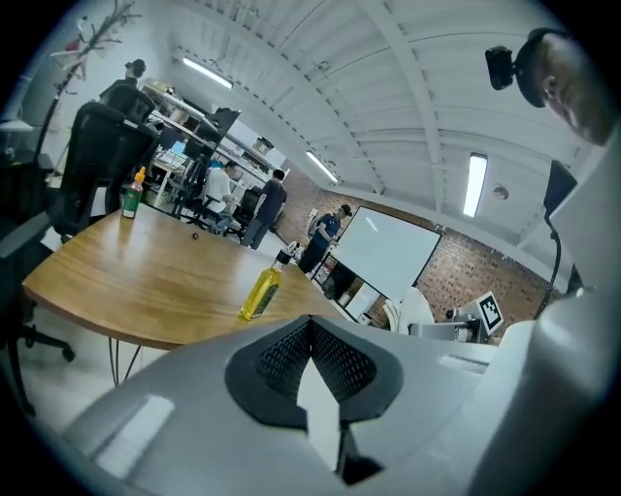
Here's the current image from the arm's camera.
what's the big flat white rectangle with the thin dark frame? a whiteboard
Along the viewing direction, how far away is point (376, 314)? Tell me briefly. Depth: 8.4 feet.
Who's closer to the camera, the bottle at pixel (261, 289) or point (293, 146)? Tell me briefly. The bottle at pixel (261, 289) is nearer the lens.
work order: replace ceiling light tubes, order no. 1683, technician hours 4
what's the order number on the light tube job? the order number is 1683.
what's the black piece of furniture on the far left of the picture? an office chair
Assess if point (327, 229) is at a larger distance from the camera than point (194, 333). Yes or no? Yes.
what depth is point (416, 172) at
Tell me briefly. The depth is 7.2 feet.
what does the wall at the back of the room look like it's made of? it looks like it's made of brick.
